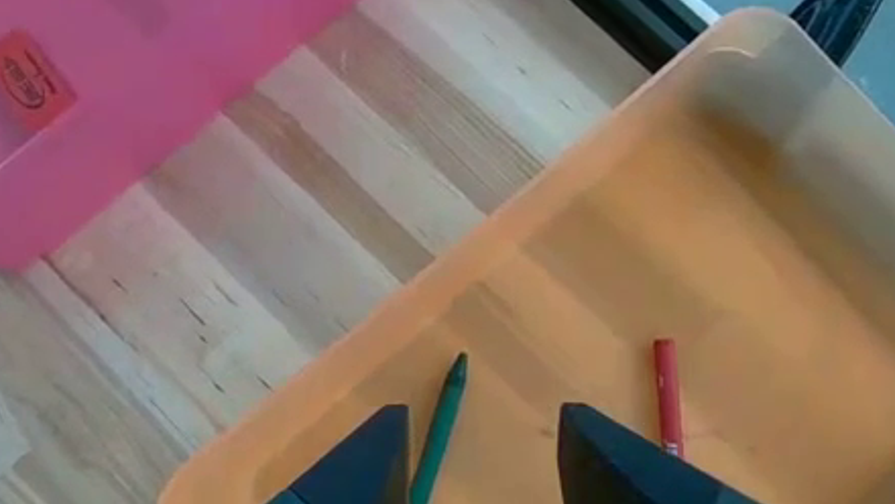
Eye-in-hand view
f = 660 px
Q: Sliding the red crayon straight sideways out of the frame, which way is the longer trip, left or right?
[A] left
[B] right
A: [A]
Q: When the gripper slides sideways to push the red crayon, which side of the gripper leads, right or left, from the camera's view?
[A] left
[B] right
A: [B]
